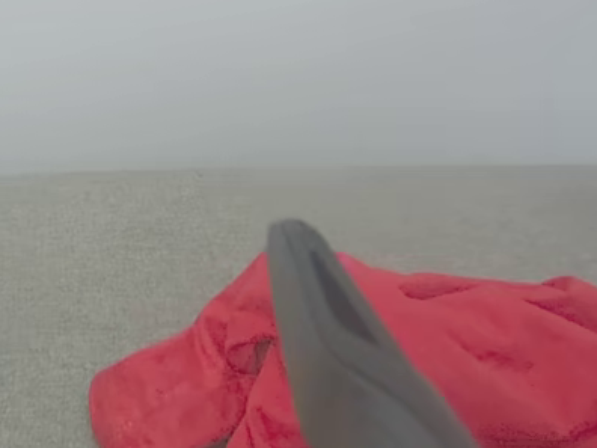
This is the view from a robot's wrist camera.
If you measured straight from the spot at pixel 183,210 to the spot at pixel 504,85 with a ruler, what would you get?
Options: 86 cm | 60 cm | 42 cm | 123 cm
42 cm
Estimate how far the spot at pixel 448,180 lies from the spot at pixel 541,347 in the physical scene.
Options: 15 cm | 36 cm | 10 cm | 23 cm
23 cm
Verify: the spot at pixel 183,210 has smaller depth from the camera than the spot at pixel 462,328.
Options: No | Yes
No
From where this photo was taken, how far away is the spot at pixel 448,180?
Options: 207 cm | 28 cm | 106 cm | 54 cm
54 cm
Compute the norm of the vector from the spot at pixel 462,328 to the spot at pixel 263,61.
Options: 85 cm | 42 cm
42 cm
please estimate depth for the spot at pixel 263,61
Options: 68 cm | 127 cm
68 cm
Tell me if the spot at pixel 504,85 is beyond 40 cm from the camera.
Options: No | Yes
Yes
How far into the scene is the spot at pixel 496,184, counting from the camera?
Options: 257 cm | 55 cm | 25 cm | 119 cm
55 cm
